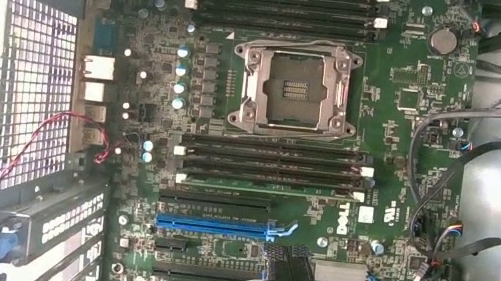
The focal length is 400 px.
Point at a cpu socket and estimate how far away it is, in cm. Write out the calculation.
Pixel: (295, 82)
Opposite edges: (243, 85), (347, 91)
Apparent size = √((347 - 243)² + (91 - 85)²) = 104 px
Actual size ≈ 8.4 cm
Depth = focal length · actual size / apparent size = 400 · 8.4 / 104 = 32.3 cm
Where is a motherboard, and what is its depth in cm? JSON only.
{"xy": [271, 97], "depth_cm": 31.9}
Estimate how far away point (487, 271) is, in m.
0.331
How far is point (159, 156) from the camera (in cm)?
32.5
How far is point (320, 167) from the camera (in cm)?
31.9
